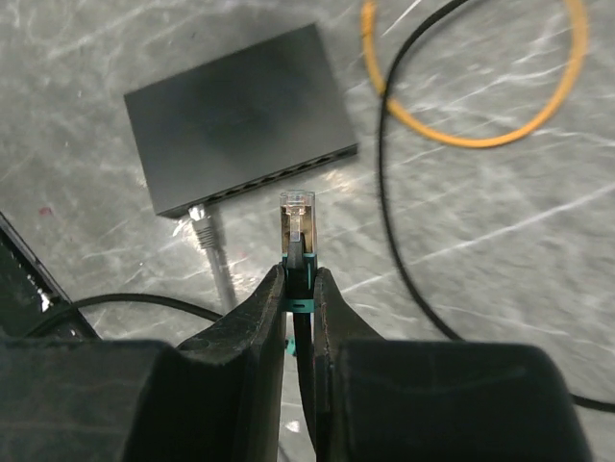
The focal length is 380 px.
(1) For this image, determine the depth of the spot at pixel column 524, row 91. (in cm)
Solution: It's about 28.5 cm away.
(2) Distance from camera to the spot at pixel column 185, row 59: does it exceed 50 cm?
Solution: No
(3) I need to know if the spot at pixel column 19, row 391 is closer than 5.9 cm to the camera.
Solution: Yes
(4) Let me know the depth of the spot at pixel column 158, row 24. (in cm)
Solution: 32.1 cm.
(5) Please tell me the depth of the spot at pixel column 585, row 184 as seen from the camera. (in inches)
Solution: Estimated at 10.8 in.
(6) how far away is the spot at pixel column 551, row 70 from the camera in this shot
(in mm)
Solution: About 285 mm from the camera.
